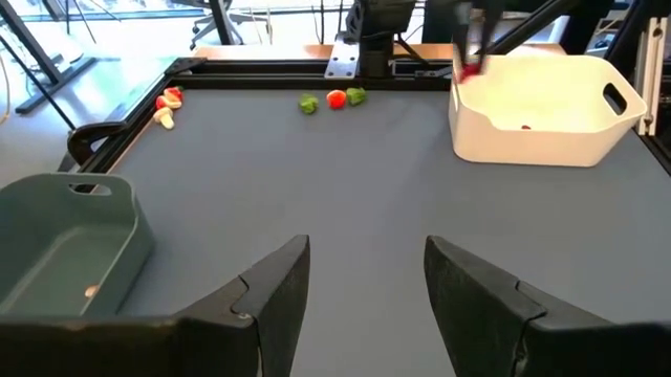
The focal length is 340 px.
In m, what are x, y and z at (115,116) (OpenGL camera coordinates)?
(-0.340, 0.114, -0.513)

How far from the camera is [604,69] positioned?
0.43 metres

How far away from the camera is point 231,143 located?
19.19 inches

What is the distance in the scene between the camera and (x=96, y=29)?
2.97 meters

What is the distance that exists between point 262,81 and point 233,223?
292mm

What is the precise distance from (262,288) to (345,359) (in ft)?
0.82

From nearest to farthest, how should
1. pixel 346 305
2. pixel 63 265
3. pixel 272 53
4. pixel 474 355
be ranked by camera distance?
pixel 474 355 < pixel 346 305 < pixel 63 265 < pixel 272 53

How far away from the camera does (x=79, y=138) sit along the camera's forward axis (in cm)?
47.2

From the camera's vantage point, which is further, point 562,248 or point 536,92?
point 536,92

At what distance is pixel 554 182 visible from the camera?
0.40 meters

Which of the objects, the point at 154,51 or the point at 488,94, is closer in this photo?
the point at 488,94

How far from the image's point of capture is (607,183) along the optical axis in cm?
39.9

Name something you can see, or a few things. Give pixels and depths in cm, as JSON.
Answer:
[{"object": "tray", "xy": [545, 137], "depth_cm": 38.8}]

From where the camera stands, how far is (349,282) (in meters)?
0.33

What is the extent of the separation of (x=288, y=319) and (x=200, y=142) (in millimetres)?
468

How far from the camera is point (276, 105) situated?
21.57 inches

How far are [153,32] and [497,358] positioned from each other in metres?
3.53

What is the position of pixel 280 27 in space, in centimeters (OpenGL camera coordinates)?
(-47.8, 134.6, -277.3)
